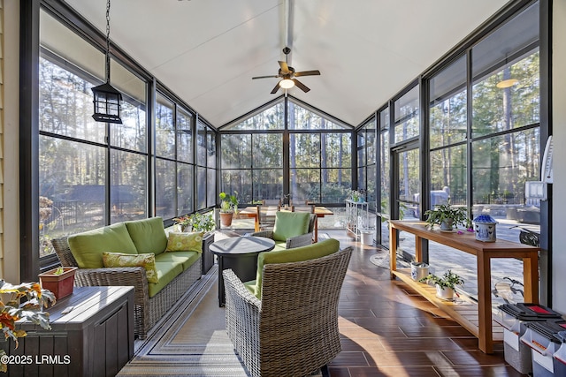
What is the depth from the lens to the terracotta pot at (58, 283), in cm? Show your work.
Edge pixels: (39, 281), (74, 281)
Real span across the view ~ 24.5 cm
Apparent span = 74 - 39 = 35 px
Focal length ~ 270 px
Distance = focal length * real span / apparent span = 270 * 24.5 / 35 = 189.0 cm
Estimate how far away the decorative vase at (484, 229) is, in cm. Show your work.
Edge pixels: (484, 213), (484, 242)
Real span across the view ~ 24.6 cm
Apparent span = 242 - 213 = 29 px
Distance = focal length * real span / apparent span = 270 * 24.6 / 29 = 229.0 cm
